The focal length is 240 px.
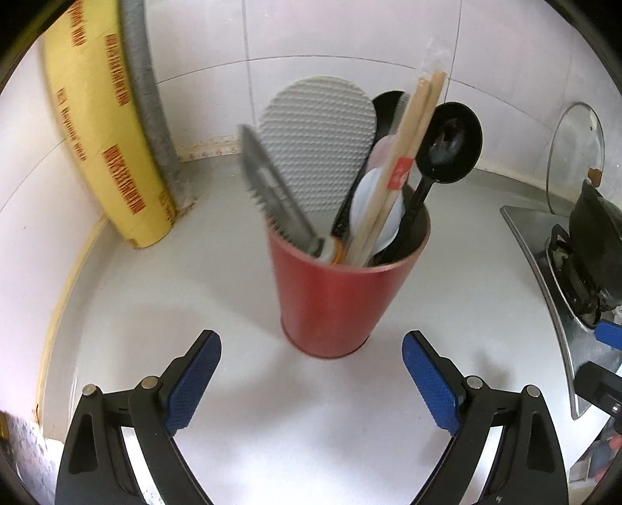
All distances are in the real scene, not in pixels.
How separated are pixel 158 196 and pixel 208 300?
12.6cm

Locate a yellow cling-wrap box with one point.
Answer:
(101, 128)

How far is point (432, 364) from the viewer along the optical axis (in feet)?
0.265

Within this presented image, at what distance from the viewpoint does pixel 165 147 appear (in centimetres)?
18.6

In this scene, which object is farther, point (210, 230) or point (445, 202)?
point (445, 202)

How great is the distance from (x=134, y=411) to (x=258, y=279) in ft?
0.545

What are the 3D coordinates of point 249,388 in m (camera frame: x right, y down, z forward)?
(-0.045, 0.089, 0.156)

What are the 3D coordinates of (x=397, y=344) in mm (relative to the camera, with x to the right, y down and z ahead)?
(70, 62, 178)

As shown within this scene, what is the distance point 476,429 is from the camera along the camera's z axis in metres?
0.045

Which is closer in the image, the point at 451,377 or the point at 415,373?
the point at 451,377

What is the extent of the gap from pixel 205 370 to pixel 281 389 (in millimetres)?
82

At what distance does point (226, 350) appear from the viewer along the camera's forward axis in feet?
0.567

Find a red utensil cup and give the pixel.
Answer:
(334, 295)

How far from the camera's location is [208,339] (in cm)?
9.8

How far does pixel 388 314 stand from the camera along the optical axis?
0.194 meters

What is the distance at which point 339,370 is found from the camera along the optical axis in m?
0.167

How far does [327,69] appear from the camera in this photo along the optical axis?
24.0 cm

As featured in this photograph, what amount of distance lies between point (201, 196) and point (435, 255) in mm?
295

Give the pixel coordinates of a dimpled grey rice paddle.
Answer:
(315, 136)

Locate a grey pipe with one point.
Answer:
[150, 86]

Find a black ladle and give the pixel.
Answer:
(447, 144)

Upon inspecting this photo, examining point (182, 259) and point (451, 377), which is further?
point (182, 259)
